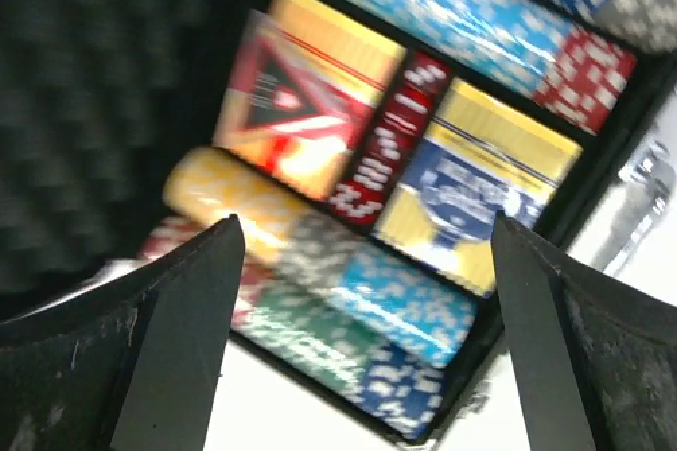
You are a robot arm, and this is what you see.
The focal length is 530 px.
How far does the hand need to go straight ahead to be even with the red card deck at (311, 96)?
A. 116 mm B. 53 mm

A

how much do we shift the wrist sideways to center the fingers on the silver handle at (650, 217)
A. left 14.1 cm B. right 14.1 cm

B

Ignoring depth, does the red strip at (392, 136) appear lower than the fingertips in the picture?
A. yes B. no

B

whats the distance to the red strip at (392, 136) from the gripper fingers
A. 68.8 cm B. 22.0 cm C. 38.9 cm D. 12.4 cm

D

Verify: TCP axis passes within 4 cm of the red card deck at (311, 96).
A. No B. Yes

A

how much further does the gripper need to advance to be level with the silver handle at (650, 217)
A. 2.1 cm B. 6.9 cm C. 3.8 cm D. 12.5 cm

B

